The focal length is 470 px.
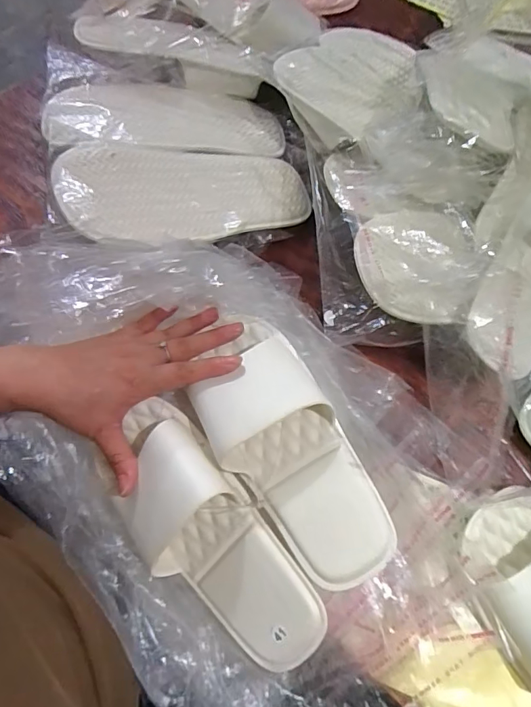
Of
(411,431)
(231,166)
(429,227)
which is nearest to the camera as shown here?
(411,431)

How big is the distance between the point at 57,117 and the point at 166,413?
0.982 ft

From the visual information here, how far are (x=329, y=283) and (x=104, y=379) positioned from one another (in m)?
0.197

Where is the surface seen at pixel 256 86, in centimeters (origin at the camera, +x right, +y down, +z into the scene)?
(-1.0, -30.0, 51.1)

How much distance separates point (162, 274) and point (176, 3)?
1.114 feet

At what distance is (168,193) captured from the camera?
0.421m

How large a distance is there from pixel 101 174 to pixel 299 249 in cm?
20.2

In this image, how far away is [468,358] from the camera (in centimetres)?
38.1

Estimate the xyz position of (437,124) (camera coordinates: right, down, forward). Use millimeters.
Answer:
(131, -176, 357)

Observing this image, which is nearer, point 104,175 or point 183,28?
point 104,175

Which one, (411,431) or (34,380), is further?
(411,431)

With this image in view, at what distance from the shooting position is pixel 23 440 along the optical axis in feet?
1.322

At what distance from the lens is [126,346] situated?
387 millimetres

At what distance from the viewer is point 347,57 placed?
49.4 centimetres

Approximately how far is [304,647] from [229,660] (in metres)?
0.072

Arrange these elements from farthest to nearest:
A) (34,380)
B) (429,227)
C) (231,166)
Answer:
1. (231,166)
2. (429,227)
3. (34,380)

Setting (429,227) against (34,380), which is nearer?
(34,380)

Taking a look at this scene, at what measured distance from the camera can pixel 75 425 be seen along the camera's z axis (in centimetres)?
35.8

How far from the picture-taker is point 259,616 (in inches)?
14.06

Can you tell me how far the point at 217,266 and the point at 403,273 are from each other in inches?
6.28

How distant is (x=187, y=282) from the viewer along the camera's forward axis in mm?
369

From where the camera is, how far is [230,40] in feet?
1.716

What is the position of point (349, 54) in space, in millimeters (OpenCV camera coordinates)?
(91, -327, 500)
